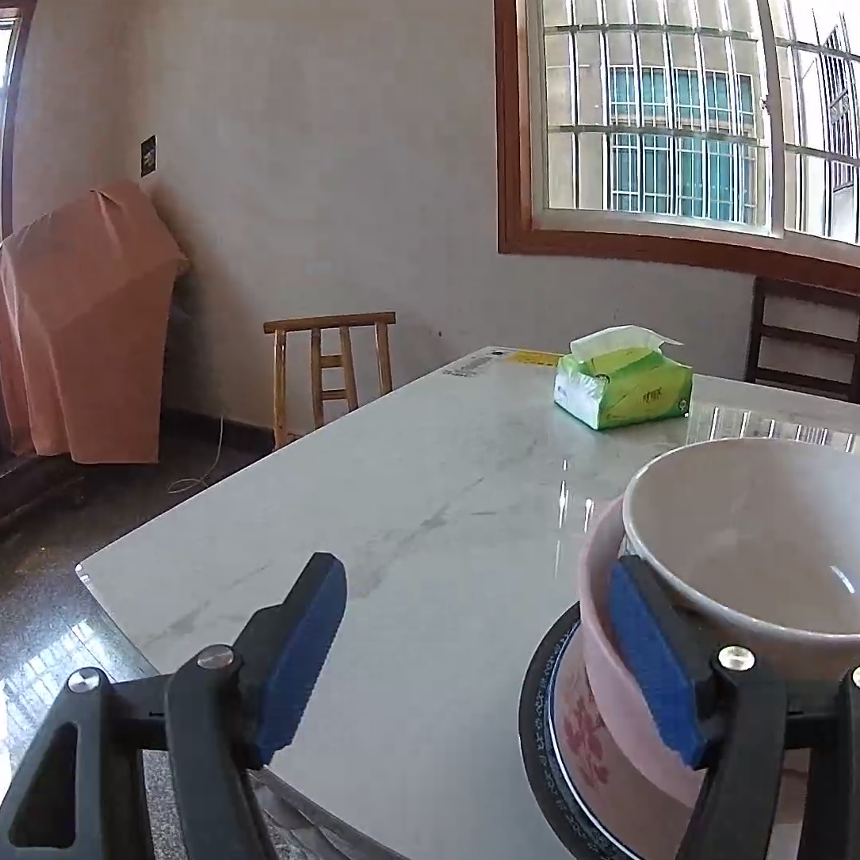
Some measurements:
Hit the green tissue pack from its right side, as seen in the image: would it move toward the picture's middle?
Yes.
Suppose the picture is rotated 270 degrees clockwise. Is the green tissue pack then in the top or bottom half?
Top.
